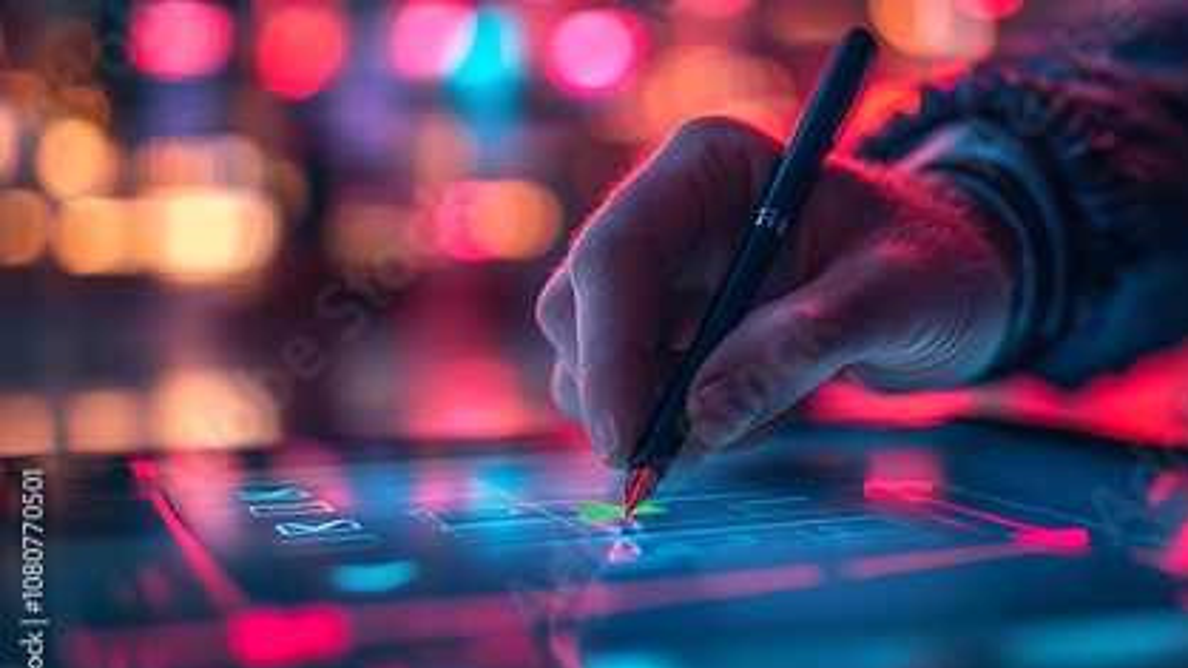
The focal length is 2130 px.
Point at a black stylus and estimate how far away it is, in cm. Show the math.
Position in the image: (754, 257)
Opposite edges: (623, 513), (868, 35)
Size in the image = sqrt((868 - 623)^2 + (513 - 35)^2) = 537 px
Actual size ≈ 13.5 cm
Distance from the camera = focal length * actual size / size in the image = 2130 * 13.5 / 537 = 53.5 cm
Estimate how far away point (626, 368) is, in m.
0.513
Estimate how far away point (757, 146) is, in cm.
58.0
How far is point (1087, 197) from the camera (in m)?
0.617
